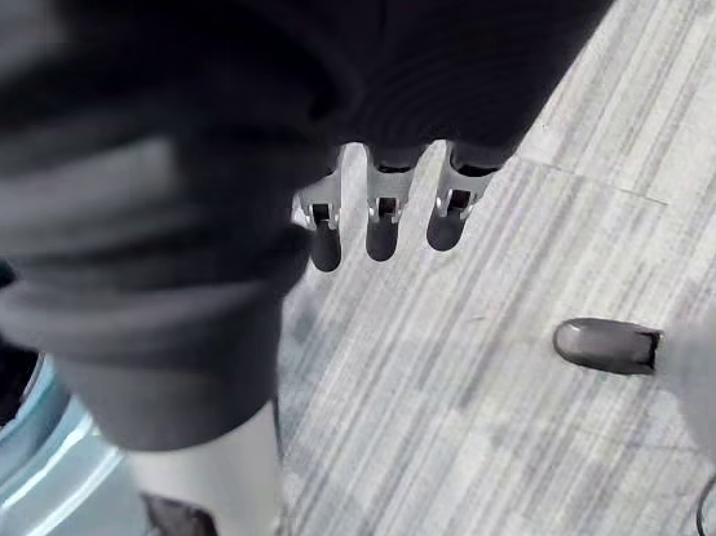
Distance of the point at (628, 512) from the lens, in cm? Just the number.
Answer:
47.1
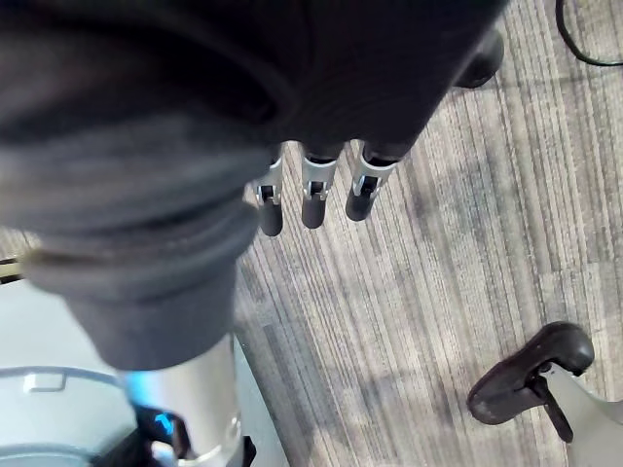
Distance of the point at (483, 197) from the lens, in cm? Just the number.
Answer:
38.6
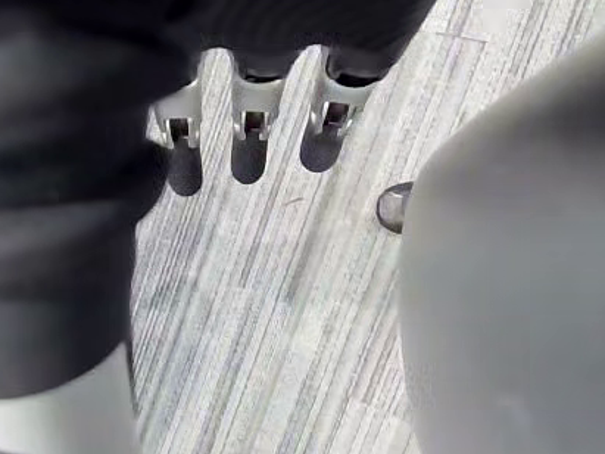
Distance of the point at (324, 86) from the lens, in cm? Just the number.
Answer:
14.3
